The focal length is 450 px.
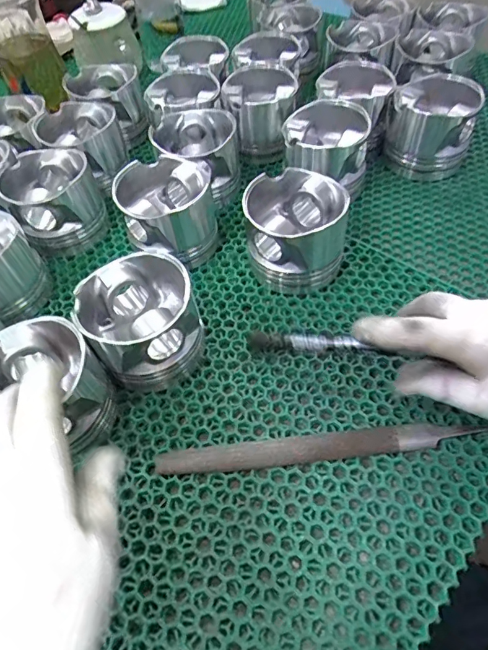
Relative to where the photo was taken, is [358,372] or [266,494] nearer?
[266,494]

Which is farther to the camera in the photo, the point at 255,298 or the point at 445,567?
the point at 255,298

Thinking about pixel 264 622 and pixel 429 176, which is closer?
pixel 264 622

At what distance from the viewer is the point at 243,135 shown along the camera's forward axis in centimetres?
51.5

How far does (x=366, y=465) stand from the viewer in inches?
12.39

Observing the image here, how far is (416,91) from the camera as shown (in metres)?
0.473

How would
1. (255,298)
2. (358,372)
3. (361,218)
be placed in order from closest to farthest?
(358,372), (255,298), (361,218)

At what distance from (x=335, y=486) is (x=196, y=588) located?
111 mm

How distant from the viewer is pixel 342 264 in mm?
422

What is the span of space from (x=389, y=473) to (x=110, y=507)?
0.619 feet

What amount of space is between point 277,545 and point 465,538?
119 millimetres

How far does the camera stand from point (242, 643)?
262 mm

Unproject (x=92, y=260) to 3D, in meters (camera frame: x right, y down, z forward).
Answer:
(-0.154, -0.065, 0.454)

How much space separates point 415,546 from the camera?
11.14 inches

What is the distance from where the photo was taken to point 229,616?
10.62 inches

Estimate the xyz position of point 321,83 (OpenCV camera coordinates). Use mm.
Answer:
(86, -267, 494)

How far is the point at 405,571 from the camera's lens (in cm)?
27.6

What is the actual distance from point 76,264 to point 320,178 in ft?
0.833

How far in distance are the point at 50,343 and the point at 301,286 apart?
21.7 cm

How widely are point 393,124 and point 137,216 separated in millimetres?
291

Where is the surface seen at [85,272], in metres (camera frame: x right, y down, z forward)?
(-0.158, -0.053, 0.446)

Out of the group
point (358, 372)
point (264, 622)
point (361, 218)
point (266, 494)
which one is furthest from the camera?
point (361, 218)

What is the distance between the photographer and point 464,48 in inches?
20.18
